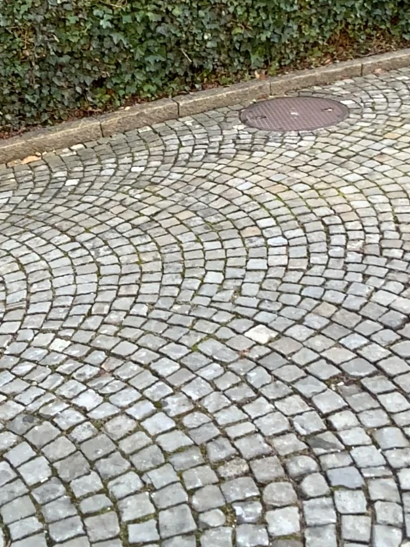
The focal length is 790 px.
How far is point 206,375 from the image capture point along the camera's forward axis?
9.63ft

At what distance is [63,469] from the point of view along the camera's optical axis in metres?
2.55

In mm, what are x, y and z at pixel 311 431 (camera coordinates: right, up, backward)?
(337, -497, -2603)

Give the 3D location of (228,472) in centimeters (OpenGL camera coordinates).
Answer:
(7, -59, -246)

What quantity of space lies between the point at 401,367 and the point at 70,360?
1.23 meters

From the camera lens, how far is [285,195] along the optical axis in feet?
13.9

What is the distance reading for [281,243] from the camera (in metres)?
3.77

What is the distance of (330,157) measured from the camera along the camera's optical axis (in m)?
4.66

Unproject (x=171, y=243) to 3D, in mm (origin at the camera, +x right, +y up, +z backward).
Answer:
(-159, 145, -3861)

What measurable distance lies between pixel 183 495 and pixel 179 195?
2.24 m

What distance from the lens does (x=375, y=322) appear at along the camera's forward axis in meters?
3.13

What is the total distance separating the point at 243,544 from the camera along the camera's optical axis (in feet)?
7.23

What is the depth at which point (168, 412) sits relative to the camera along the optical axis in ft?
9.05

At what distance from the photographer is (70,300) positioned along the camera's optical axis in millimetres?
3481
